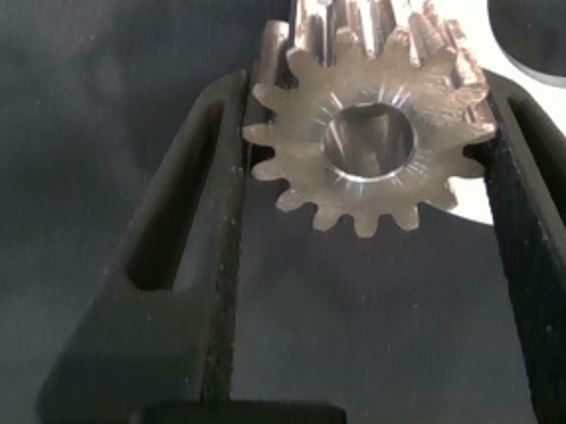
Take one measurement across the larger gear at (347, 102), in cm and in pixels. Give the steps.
Physical size ≈ 3.8 cm
Edges: (258, 82), (492, 136)
Size in pixels = √((492 - 258)² + (136 - 82)²) = 240 px
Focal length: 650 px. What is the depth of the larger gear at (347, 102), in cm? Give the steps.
Distance = focal length · physical size / size in pixels = 650 · 3.8 / 240 = 10.3 cm
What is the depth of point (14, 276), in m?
0.209
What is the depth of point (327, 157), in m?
0.109
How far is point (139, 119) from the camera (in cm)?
17.7
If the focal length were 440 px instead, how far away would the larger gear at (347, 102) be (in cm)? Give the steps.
Distance = focal length · physical size / size in pixels = 440 · 3.8 / 240 = 7.0 cm
